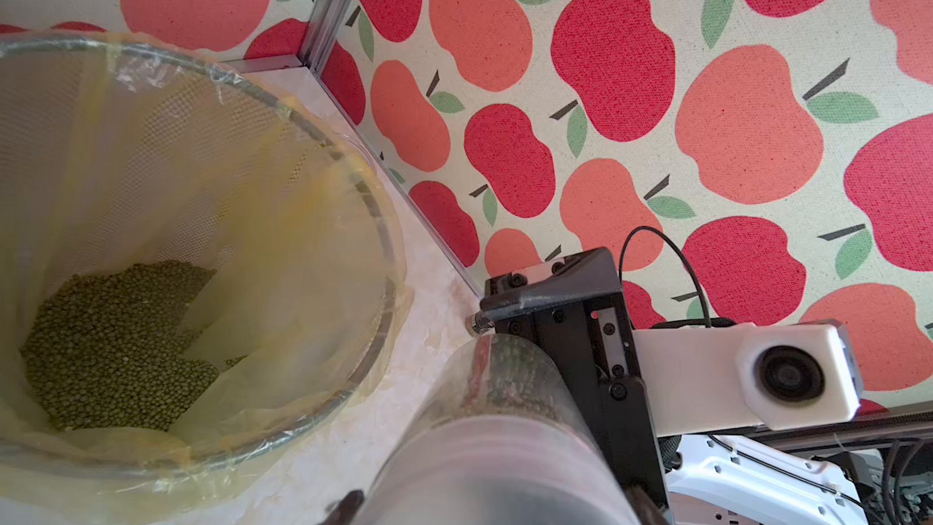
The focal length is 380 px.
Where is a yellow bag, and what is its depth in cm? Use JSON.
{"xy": [131, 156], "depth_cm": 25.9}
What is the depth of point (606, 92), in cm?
52.6
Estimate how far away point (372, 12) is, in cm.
61.8
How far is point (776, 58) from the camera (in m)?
0.433
